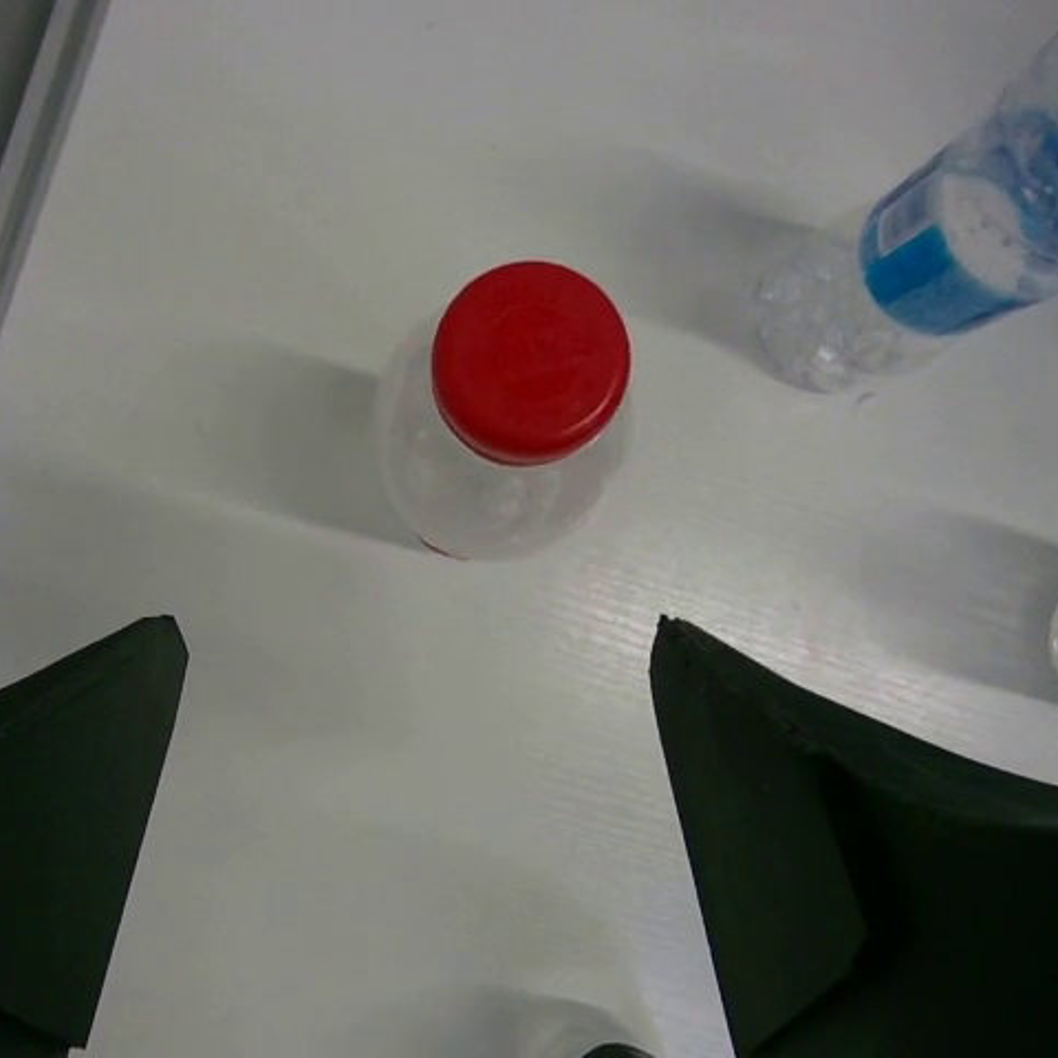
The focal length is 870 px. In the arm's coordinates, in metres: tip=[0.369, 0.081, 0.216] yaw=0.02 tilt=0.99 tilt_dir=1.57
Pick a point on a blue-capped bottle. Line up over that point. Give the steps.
Blue-capped bottle: at (1023, 210)
Spot straight below the gripper: (408, 636)
Offset right in the image: about 0.159 m
Offset up in the image: about 0.109 m
Image right, in the arm's axes = (cos(yaw), sin(yaw)) = (cos(0.02), sin(0.02)) = (1.000, 0.020)
Image up, in the arm's axes = (-sin(yaw), cos(yaw)) = (-0.020, 1.000)
Move = offset right * image right + offset up * image up = 0.159 * (1.000, 0.020) + 0.109 * (-0.020, 1.000) = (0.157, 0.112) m
New position = tip + move = (0.369, 0.081) + (0.157, 0.112) = (0.526, 0.193) m
Length of the move = sqrt(0.157^2 + 0.112^2) = 0.193 m
Lined up before the move (within 0.02 m)? 0.193 >= 0.02, so no
